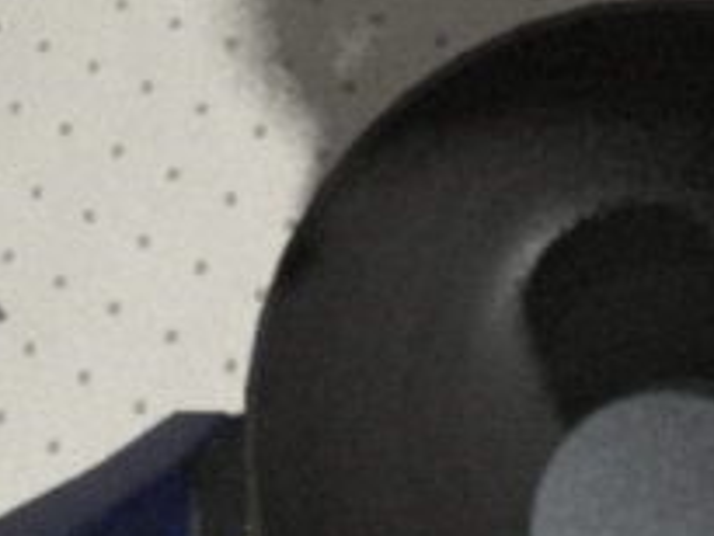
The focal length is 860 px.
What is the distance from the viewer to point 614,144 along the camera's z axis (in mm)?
210

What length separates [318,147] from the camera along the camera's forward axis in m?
0.270

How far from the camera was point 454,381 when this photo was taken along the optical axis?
23.2 centimetres

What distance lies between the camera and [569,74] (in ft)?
0.642

